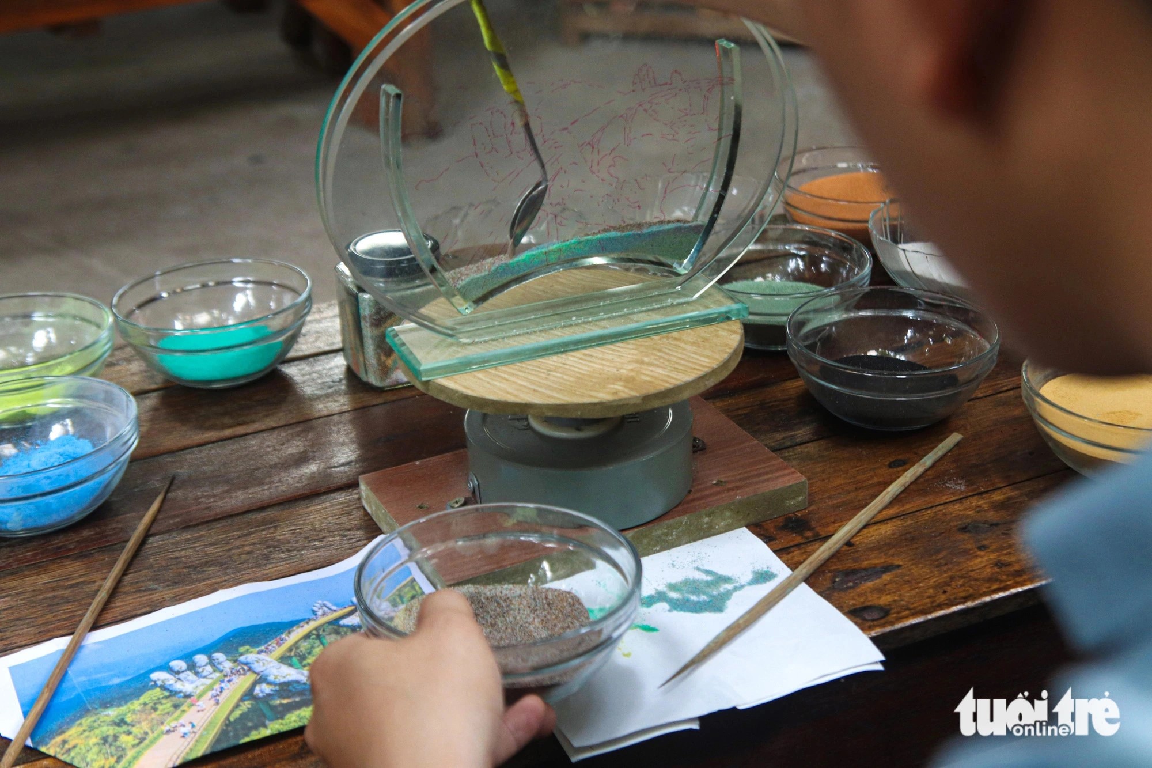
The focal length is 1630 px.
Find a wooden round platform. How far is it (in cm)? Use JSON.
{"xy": [601, 376], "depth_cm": 79.4}
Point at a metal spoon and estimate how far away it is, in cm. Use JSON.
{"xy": [529, 199], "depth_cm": 86.1}
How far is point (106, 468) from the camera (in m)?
0.85
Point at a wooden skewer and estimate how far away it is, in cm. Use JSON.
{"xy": [815, 557], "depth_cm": 79.9}
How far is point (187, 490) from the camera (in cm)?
88.6
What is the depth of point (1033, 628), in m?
0.80
